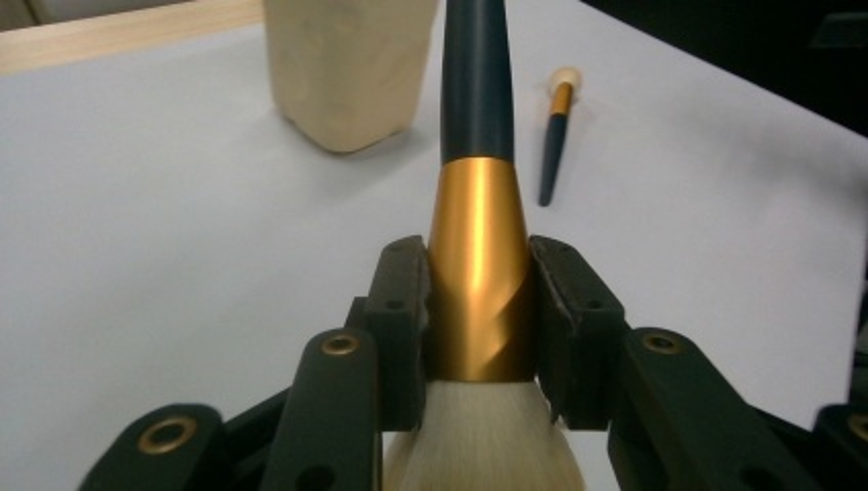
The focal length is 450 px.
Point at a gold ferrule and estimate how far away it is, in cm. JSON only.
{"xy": [478, 334], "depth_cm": 7.8}
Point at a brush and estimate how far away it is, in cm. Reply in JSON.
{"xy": [504, 459], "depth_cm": 7.0}
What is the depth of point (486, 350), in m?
0.079
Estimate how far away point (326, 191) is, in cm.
27.2
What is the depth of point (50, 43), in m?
0.339
